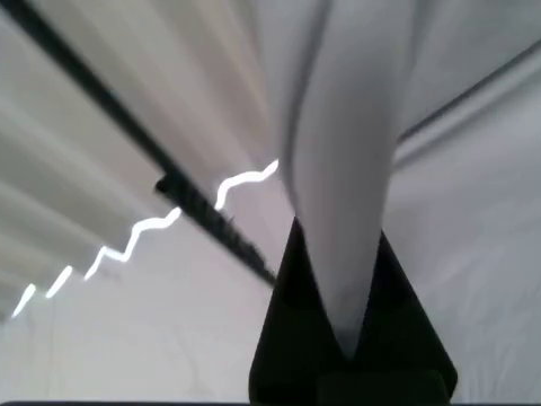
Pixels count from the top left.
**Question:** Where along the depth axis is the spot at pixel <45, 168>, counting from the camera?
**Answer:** approximately 110.5 centimetres

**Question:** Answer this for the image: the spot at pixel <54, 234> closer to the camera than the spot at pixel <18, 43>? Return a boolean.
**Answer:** false

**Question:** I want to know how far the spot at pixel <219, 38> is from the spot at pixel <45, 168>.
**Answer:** approximately 62.6 centimetres

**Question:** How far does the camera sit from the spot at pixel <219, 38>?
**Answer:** approximately 97.7 centimetres

